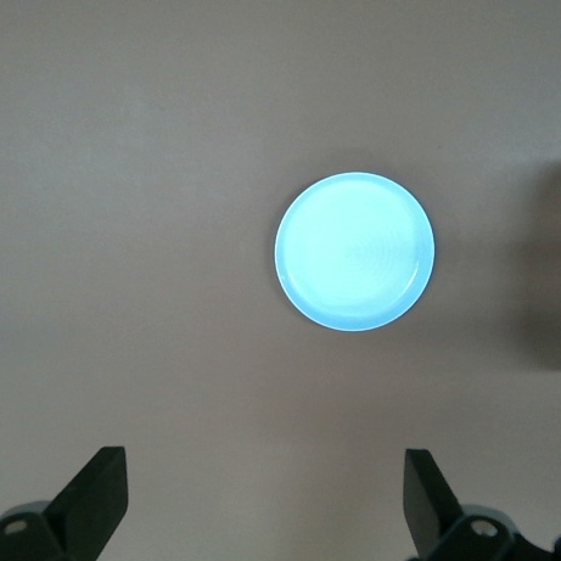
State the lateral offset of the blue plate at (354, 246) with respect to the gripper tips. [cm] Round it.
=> 8 centimeters right
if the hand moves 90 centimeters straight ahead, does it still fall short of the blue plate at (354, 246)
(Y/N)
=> N
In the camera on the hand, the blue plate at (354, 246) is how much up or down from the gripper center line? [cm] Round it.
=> 9 centimeters up
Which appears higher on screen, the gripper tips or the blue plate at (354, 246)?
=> the blue plate at (354, 246)
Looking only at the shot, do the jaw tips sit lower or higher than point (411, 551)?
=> higher
